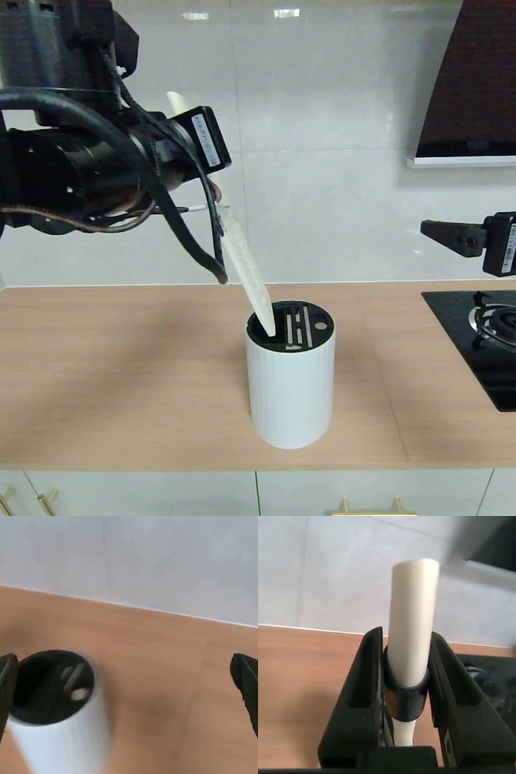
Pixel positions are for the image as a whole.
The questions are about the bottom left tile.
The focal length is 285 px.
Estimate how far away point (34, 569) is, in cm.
92.6
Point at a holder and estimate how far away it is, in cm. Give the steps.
Pixel: (63, 739)
Edges: (10, 729), (105, 712)
Apparent size = sqrt((105 - 10)^2 + (729 - 712)^2) = 97 px
True size ≈ 14.3 cm
Distance from the camera = focal length * true size / apparent size = 285 * 14.3 / 97 = 42.0 cm
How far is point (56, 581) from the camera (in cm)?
92.1
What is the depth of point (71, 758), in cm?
43.4
